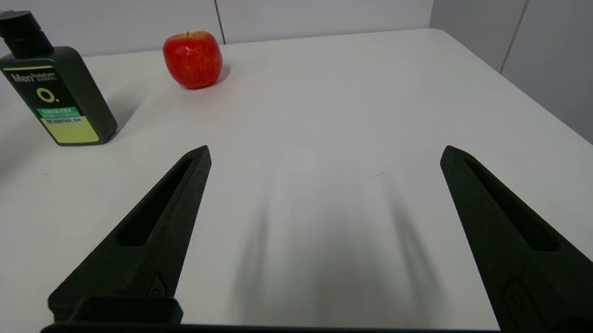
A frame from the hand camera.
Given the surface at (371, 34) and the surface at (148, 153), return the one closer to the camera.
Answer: the surface at (148, 153)
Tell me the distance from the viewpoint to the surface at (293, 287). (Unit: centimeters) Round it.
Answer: 19cm
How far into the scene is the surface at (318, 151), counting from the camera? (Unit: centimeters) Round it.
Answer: 31cm
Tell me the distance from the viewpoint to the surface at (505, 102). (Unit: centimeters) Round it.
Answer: 36cm
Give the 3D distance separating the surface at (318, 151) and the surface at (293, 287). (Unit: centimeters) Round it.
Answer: 15cm
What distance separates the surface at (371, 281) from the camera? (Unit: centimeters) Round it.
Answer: 19cm
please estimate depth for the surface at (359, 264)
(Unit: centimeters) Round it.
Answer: 20cm
